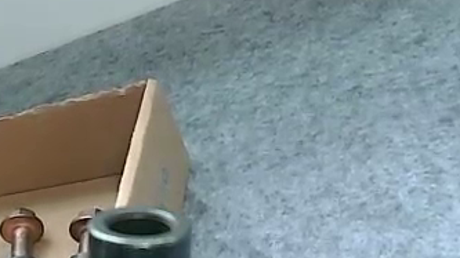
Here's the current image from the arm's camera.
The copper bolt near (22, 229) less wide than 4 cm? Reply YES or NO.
YES

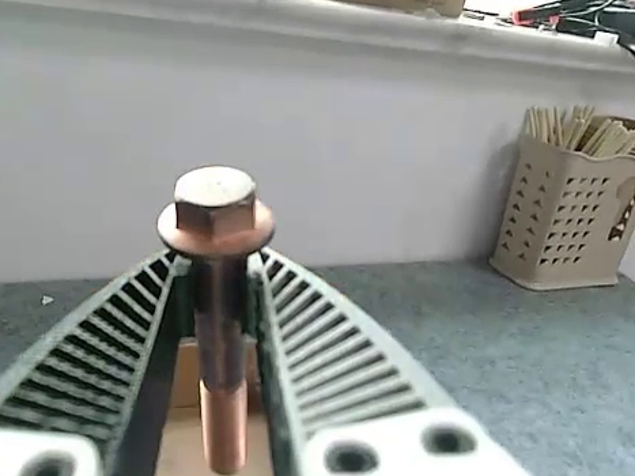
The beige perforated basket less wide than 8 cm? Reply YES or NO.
NO

